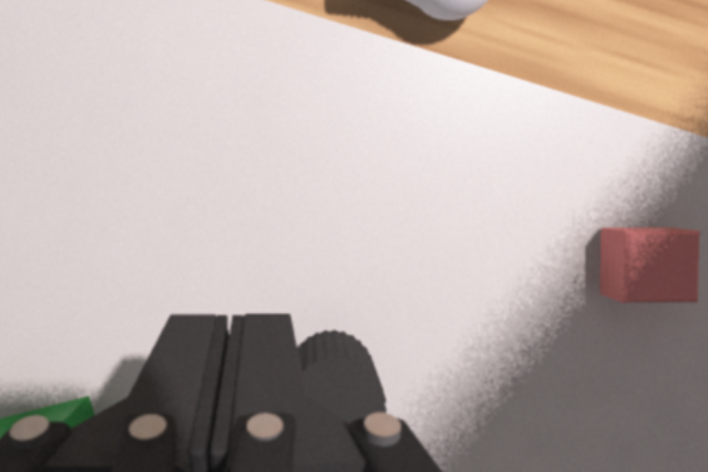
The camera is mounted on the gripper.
Input: What's the camera's distance to the cap seen at (341, 375)? Roughly is fine.
Output: 5 inches
Input: Would moving the gripper 4 inches in its pointing direction leave it still before the block seen at (650, 265)?
Output: nope
Input: I need to point straight at the block seen at (650, 265). How much left/right, how much up/down? Roughly is fine.
Output: right: 4 inches, up: 0 inches
